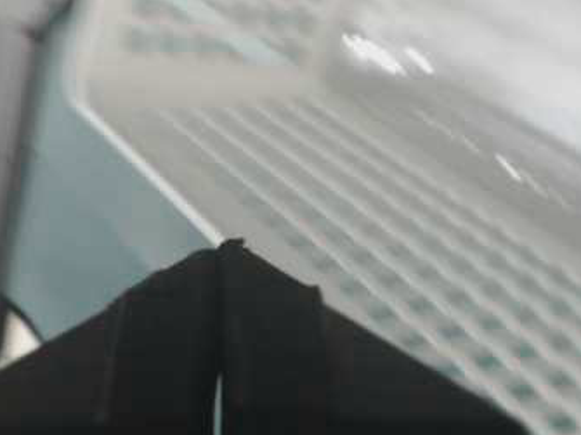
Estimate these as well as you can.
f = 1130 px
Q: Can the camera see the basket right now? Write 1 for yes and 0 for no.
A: 1
